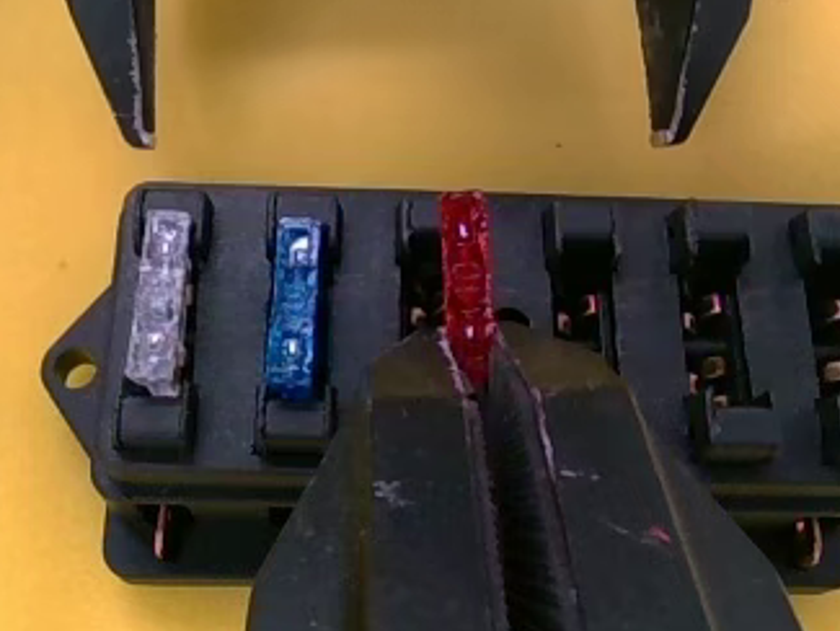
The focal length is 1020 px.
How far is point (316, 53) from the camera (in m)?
0.162
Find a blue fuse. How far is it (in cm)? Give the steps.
Location: (295, 272)
Endpoints: (290, 402), (296, 218)
Size in the image = √((296 − 290)² + (402 − 218)²) = 184 px
Real size ≈ 2.2 cm
Depth = focal length × real size / size in the image = 1020 × 2.2 / 184 = 12.2 cm
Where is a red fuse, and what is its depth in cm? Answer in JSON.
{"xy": [463, 210], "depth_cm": 11.5}
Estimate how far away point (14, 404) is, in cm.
13.6
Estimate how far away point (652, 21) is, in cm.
14.2
